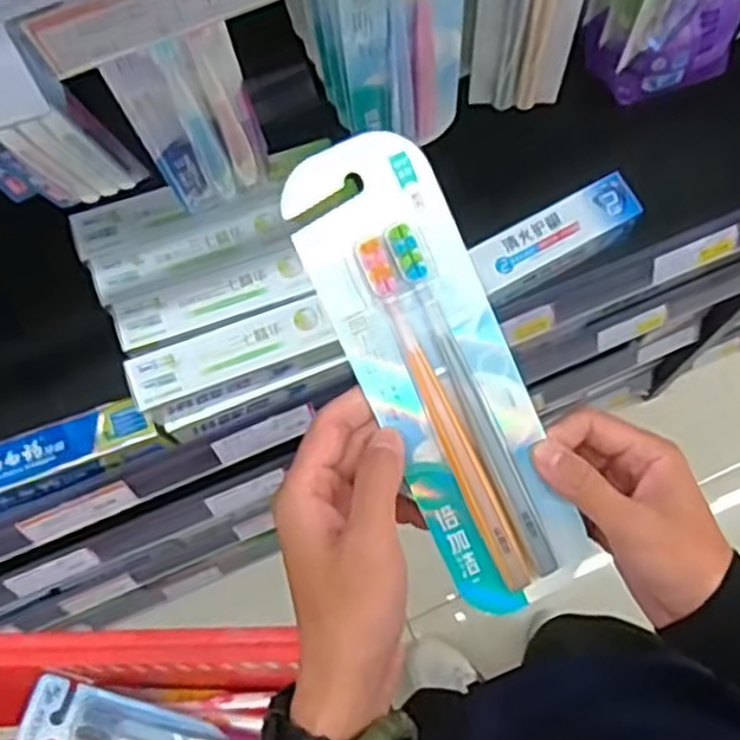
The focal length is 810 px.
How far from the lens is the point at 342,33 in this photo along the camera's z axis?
0.429 meters

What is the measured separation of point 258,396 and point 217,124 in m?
0.289

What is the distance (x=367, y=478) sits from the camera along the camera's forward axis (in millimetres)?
371

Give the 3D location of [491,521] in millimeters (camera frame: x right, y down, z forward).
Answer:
(59, 73, 391)

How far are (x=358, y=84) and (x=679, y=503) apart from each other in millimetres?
288

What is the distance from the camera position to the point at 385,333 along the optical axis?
0.381m

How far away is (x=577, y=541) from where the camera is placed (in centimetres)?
41.2

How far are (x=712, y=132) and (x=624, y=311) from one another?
21.8cm

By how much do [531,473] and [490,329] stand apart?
0.240ft

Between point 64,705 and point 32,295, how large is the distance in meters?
0.537

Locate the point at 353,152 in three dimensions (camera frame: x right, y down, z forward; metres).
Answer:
(-0.007, -0.099, 0.370)

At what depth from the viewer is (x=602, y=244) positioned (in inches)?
29.32

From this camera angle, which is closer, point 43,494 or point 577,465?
point 577,465

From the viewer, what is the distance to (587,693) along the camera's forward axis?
52.8cm

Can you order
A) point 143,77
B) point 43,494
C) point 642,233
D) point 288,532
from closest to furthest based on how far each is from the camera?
point 288,532
point 143,77
point 43,494
point 642,233

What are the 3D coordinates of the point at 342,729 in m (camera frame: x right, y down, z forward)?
(-0.011, 0.150, 0.343)

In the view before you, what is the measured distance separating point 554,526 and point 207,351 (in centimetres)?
34.6

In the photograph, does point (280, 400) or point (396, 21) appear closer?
point (396, 21)

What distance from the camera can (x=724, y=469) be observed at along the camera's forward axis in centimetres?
153.0

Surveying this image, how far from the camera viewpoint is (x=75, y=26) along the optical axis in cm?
29.7

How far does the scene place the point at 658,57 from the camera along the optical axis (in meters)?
0.753

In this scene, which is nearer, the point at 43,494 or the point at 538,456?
the point at 538,456

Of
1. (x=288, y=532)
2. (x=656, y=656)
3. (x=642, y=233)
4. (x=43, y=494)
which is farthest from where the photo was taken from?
(x=642, y=233)
